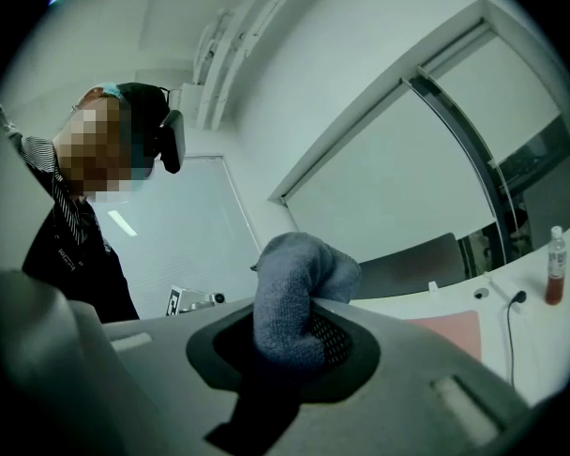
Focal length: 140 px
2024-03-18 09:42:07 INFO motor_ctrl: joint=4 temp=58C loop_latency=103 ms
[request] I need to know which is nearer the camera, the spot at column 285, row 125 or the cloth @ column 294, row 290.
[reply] The cloth @ column 294, row 290.
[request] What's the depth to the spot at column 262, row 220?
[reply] 125.7 cm.
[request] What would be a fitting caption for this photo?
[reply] A gripper holds a blue-grey cloth in a white room while a person stands nearby.
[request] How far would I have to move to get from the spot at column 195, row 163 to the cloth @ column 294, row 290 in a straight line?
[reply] 147.8 cm.
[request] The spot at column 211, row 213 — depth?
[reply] 106.0 cm.
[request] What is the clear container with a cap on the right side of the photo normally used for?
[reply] It is a bottle, normally used for holding and carrying a drink.
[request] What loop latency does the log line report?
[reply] 103 ms
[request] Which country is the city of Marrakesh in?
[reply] Marrakesh is in Morocco.
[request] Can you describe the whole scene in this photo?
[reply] A wide-angle view shows a bunched blue-grey cloth at a gripper in a white-walled room. On the left stands a person in dark clothing with a pixelated face and a device on their head. On the right there is a white table with a bottle and a black cable, below a wide window or glass panel.
